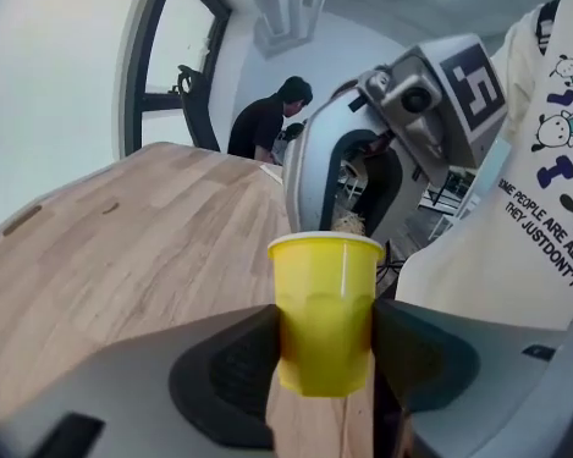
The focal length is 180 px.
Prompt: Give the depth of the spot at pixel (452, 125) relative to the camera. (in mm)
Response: 79

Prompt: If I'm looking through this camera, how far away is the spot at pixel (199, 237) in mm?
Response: 346

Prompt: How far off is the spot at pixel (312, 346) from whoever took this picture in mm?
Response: 79

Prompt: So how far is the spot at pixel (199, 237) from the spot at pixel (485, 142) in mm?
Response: 412

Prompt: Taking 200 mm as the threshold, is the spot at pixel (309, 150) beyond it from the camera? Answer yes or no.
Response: no

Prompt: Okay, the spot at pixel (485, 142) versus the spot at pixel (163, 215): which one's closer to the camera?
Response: spot at pixel (485, 142)

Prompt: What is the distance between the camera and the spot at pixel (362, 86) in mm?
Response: 88

